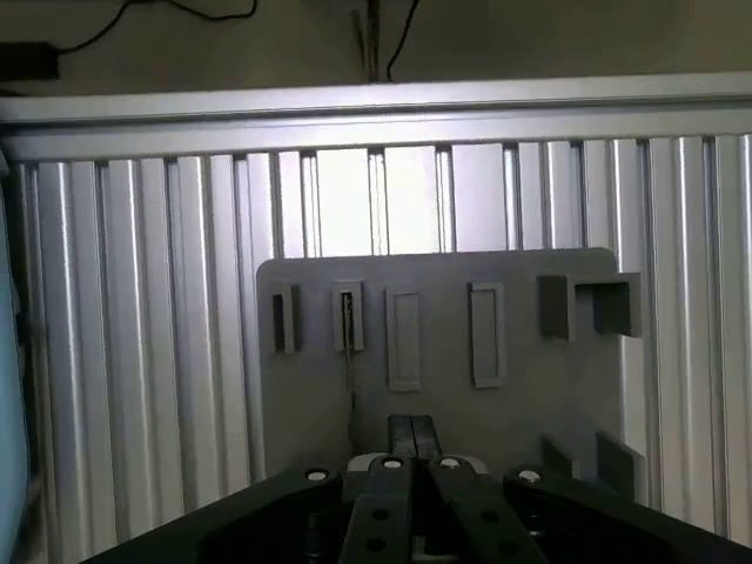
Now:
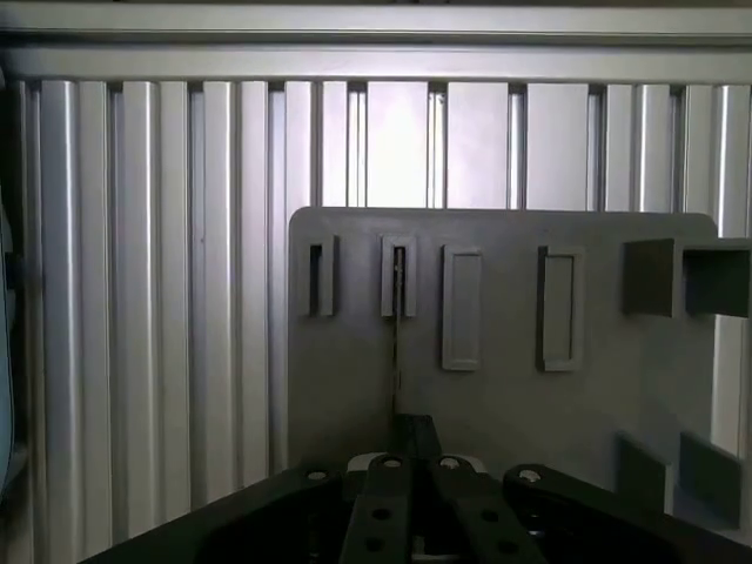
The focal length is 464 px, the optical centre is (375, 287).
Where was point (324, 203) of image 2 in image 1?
[285, 253]
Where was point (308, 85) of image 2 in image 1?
[266, 155]
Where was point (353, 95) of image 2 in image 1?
[305, 160]
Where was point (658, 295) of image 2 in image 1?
[560, 322]
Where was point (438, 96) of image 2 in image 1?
[378, 157]
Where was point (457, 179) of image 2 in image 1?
[397, 225]
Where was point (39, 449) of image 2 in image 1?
[49, 478]
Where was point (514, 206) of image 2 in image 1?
[445, 248]
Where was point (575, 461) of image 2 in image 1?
[508, 462]
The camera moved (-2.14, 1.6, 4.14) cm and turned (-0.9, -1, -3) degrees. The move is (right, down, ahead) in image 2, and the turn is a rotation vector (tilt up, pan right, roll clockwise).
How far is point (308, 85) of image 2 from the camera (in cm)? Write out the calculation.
Match in image 1: (266, 155)
Lens distortion: small
Corrected for the turn = (266, 155) rotated by (0.9, 1, 3) degrees = (281, 142)
Disparity in y = 142 - 85 = 57 px
Pixels from centre = 142 - 287 = -145 px
Depth = (focal length * move down - pixels from centre * move ahead) / disparity = (464 * 1.6 - (-145) * 4.14) / 57 = (742.4 - (-600.3)) / 57 = 1342.7 / 57 = 23.6 cm
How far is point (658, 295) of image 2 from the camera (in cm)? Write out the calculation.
Match in image 1: (560, 322)
Lens distortion: small
Corrected for the turn = (560, 322) rotated by (0.9, 1, 3) degrees = (567, 325)
Disparity in x = 567 - 658 = -91 px
Pixels from centre = 567 - 375 = 192 px
Depth = (focal length * move right - pixels from centre * move ahead) / disparity = (464 * (-2.14) - 192 * 4.14) / (-91) = (-992.96 - 794.88) / (-91) = -1787.84 / (-91) = 19.6 cm
